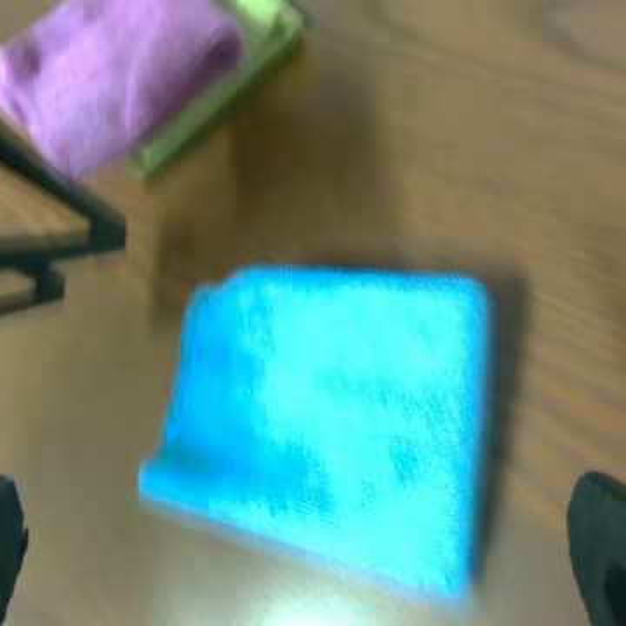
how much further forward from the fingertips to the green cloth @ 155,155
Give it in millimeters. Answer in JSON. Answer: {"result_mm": 324}
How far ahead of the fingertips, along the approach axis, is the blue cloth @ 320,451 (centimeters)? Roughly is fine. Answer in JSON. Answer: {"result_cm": 13}
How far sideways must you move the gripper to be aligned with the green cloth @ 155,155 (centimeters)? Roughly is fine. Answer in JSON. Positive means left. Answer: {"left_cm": 9}
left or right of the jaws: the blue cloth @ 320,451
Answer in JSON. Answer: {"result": "right"}
